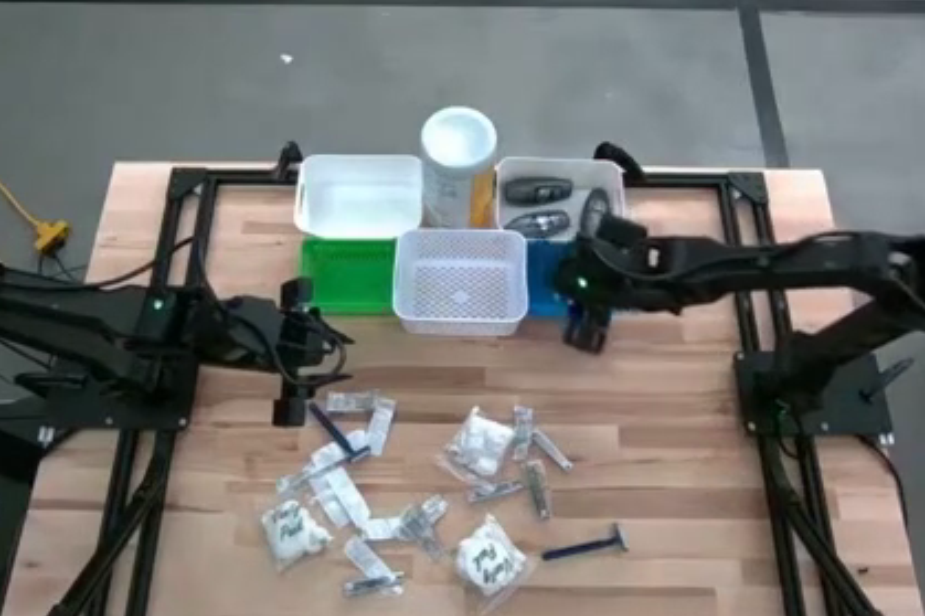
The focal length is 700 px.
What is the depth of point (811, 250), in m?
0.71
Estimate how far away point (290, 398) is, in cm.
82.8
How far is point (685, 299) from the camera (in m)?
0.77
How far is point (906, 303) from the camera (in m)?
0.68
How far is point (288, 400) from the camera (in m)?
0.83
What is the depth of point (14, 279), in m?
0.71
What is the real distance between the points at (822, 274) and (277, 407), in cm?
61.6
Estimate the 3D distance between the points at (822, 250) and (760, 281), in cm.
6.6
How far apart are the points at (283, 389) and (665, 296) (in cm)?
46.0
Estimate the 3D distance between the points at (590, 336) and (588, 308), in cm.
4.0
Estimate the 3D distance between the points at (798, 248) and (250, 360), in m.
0.61
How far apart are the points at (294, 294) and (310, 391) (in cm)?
11.9
